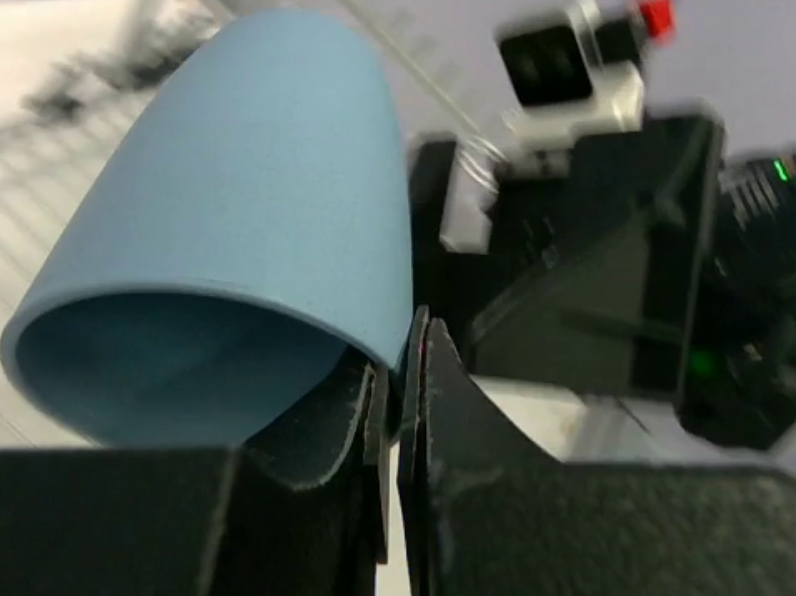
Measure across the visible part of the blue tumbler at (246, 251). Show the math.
Actual size ≈ 6.8 cm
Edges: (107, 164), (402, 349)
Apparent size = √((402 - 107)² + (349 - 164)²) = 348 px
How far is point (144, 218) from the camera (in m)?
0.110
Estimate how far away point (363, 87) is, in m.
0.156
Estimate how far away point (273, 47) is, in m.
0.153
